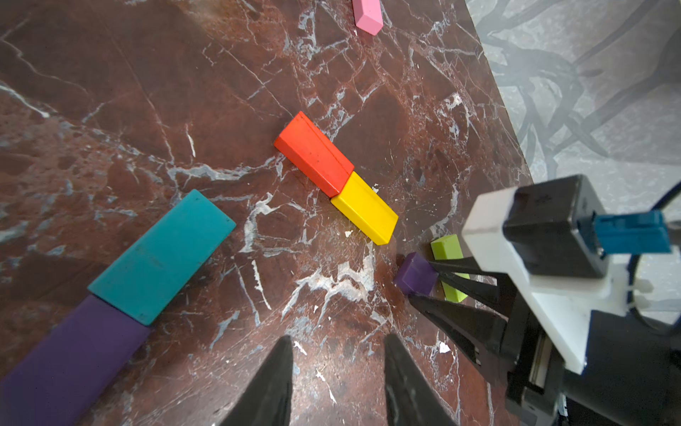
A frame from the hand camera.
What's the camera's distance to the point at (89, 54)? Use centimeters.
13.0 centimeters
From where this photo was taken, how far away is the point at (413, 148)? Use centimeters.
27.3 centimeters
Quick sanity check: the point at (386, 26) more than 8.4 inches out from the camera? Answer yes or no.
Yes
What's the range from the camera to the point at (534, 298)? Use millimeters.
112 millimeters
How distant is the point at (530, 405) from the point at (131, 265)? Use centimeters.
21.3 centimeters
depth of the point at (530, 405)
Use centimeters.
12.6 centimeters
